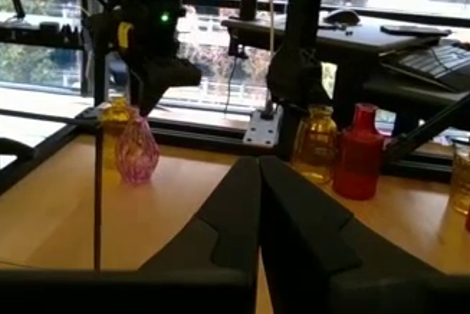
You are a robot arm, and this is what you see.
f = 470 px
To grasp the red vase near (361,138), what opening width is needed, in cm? My estimate is 5.6 centimetres.
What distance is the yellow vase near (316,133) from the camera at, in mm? Close to 678 millimetres.
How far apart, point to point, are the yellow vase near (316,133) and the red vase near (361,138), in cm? Best guess: 6.8 centimetres.
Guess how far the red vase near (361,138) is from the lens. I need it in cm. 63.4 centimetres or so.
